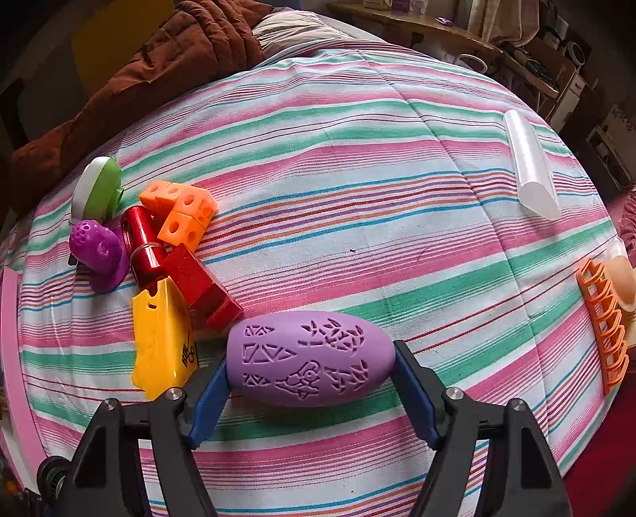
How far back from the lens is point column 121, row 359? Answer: 12 cm
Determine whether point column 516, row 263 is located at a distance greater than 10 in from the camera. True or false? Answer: false
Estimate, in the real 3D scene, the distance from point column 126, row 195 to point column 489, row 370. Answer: 30 cm
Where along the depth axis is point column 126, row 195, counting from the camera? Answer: 16 cm
